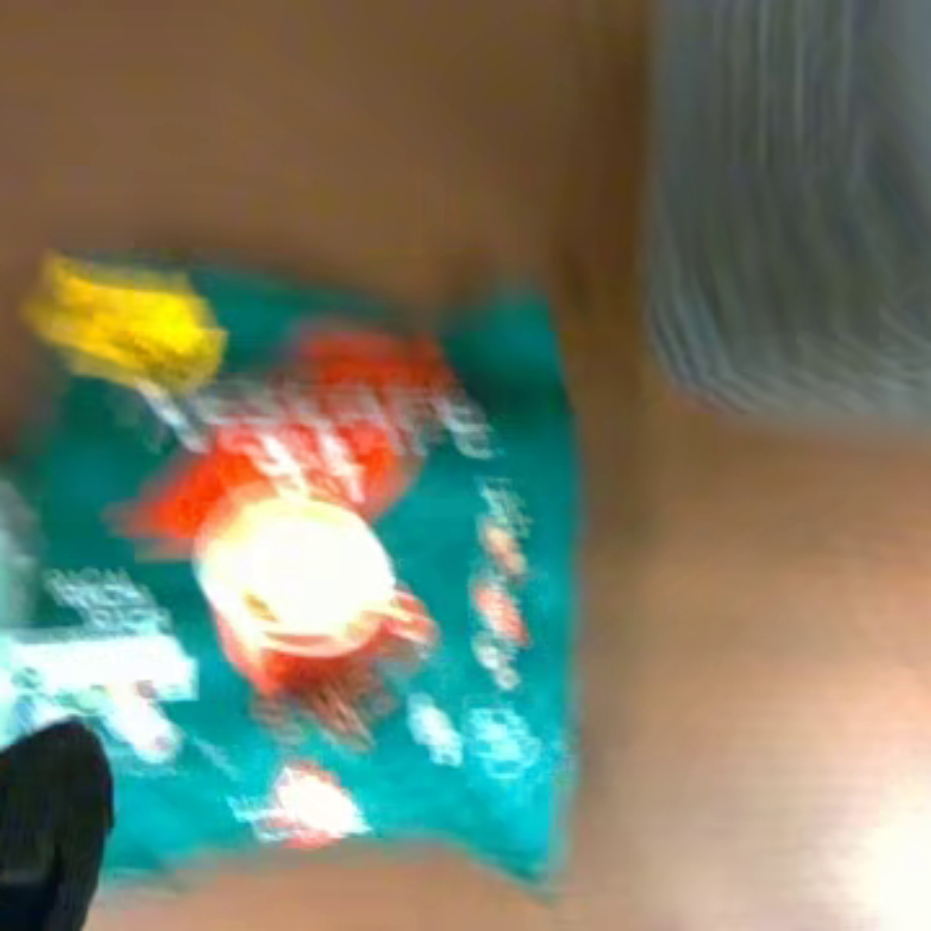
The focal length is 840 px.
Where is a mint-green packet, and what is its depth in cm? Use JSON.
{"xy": [402, 748], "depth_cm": 30.0}
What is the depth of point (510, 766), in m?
0.306
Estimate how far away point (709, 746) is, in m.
0.393
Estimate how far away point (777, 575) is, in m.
0.406
